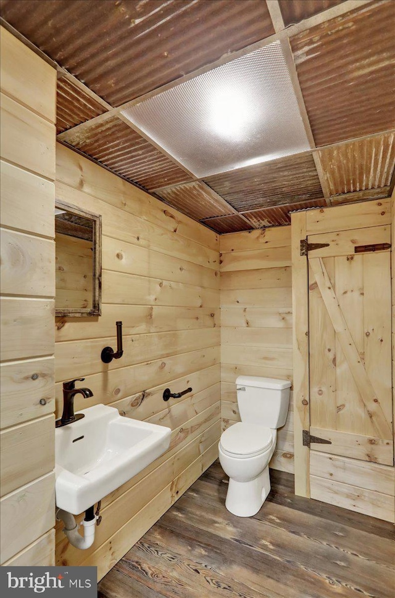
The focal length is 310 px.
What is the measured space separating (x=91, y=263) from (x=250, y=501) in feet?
6.39

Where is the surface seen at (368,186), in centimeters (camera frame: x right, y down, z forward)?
(115, -76, 206)

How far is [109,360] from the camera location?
169 centimetres

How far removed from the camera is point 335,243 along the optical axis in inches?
92.5

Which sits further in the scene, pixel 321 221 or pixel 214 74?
pixel 321 221

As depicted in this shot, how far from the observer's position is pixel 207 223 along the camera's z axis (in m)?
2.83

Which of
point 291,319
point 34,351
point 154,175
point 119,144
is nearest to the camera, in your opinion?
point 34,351

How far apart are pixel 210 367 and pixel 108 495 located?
4.59ft

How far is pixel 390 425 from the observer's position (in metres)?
2.16

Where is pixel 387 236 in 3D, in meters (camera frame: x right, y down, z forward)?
(1.37, -0.45, 2.20)

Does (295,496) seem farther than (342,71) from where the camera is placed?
Yes

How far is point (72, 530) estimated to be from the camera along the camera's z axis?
1235mm

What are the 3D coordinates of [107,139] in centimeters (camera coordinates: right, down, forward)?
(-44, -78, 150)

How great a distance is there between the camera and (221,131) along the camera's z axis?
1448 mm

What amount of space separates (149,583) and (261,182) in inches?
94.1

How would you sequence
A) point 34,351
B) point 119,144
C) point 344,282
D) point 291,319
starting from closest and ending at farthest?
point 34,351 < point 119,144 < point 344,282 < point 291,319

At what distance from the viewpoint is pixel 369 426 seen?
7.29 ft

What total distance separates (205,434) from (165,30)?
2734mm

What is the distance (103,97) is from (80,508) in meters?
1.52

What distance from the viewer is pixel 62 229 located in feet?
4.86

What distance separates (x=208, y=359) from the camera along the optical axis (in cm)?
285

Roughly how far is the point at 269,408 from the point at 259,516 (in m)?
0.77
